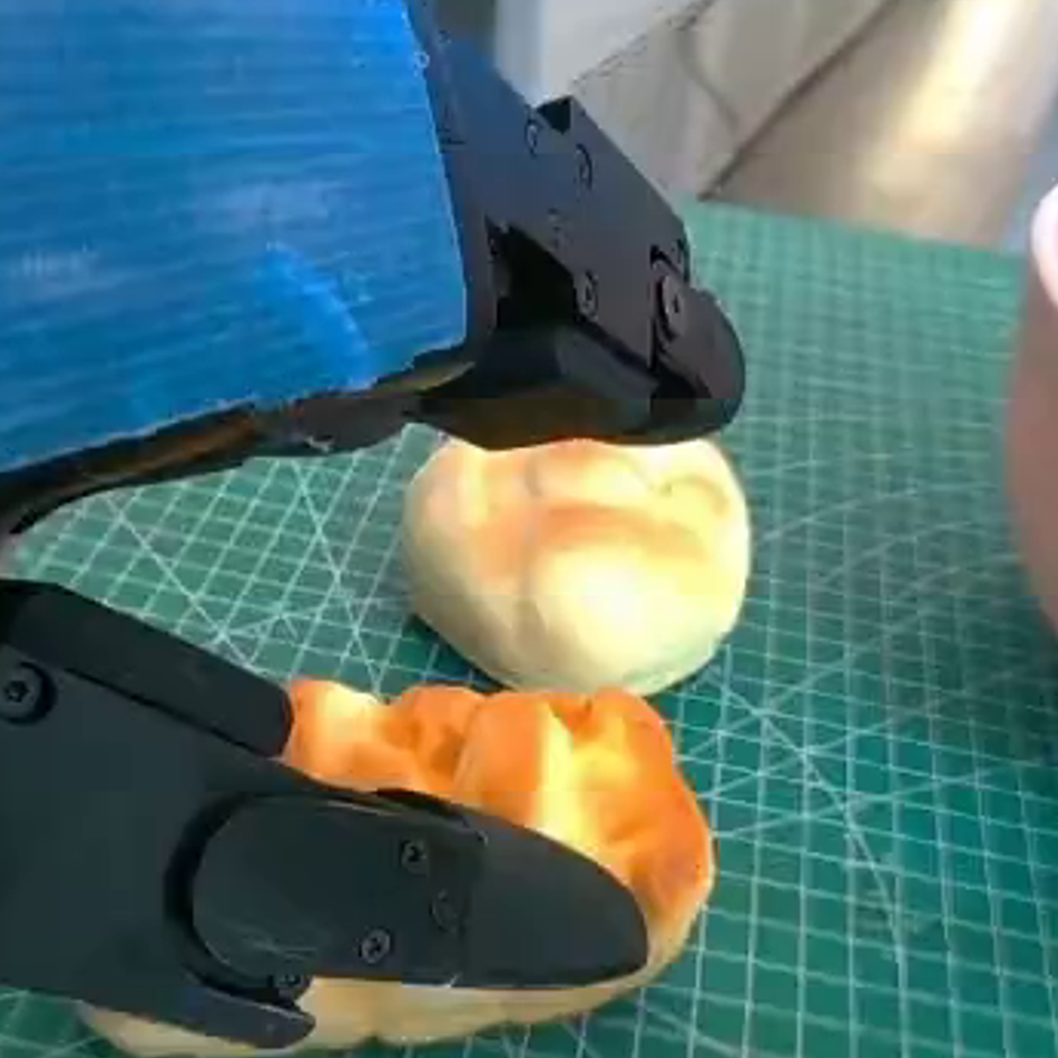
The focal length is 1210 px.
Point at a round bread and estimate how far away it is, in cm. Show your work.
Position in the image: (578, 568)
Edges: (405, 565), (746, 569)
Apparent size = sqrt((746 - 405)^2 + (569 - 565)^2) = 341 px
Real size ≈ 7.4 cm
Distance = focal length * real size / apparent size = 1210 * 7.4 / 341 = 26.3 cm
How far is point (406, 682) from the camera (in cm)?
26.9
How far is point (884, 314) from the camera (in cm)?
42.1
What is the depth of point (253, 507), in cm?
30.9
